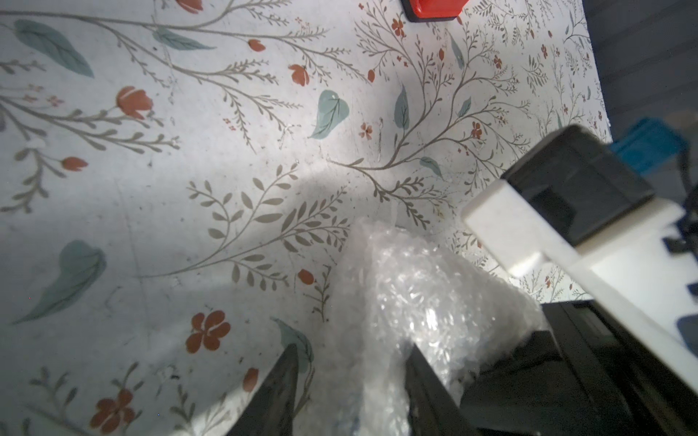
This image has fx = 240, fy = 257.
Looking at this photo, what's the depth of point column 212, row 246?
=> 10.9 cm
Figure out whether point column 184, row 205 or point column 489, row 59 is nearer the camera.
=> Point column 184, row 205
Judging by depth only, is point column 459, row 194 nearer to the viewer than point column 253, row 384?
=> No
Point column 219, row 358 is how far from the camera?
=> 10.7 cm
